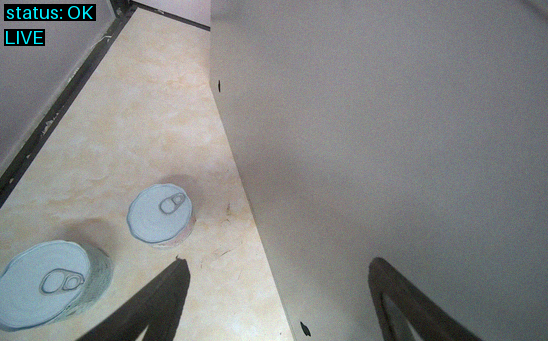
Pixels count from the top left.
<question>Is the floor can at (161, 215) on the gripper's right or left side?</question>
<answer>left</answer>
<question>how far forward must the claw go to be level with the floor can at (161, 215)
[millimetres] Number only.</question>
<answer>132</answer>
